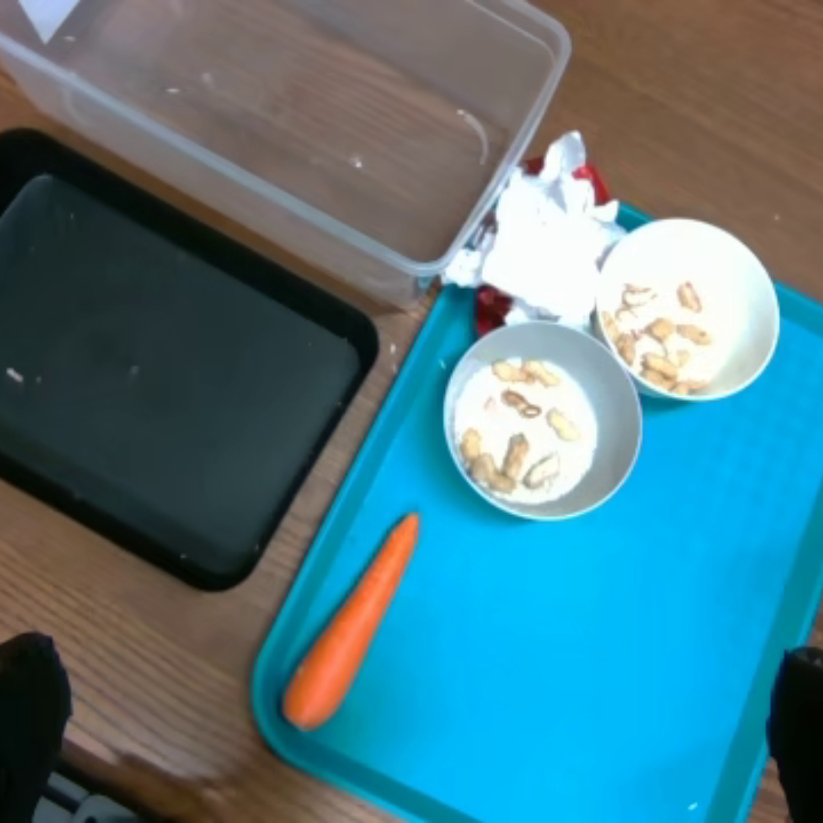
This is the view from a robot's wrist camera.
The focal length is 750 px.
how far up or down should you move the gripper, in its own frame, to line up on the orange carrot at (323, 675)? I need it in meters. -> The gripper's vertical error to the orange carrot at (323, 675), expressed in its own frame, is 0.243 m down.
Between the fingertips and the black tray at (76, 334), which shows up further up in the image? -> In the image, the black tray at (76, 334) appears further up.
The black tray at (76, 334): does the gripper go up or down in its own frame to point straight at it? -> For pointing at the black tray at (76, 334), the required vertical shift in the gripper's own frame is down.
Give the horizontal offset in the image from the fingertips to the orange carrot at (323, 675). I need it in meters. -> Measured sideways from the fingers, the position of the orange carrot at (323, 675) is 0.054 m left.
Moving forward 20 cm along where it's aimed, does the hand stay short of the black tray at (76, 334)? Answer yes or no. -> yes
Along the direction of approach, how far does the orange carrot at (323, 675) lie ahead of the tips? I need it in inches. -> Measured along the approach axis, the fingertips are short of the orange carrot at (323, 675) by 9.4 in.
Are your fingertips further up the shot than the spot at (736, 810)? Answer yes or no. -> Yes.
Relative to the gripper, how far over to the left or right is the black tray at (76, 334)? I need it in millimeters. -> Taken left-right from the claw, the black tray at (76, 334) is located 216 mm left.
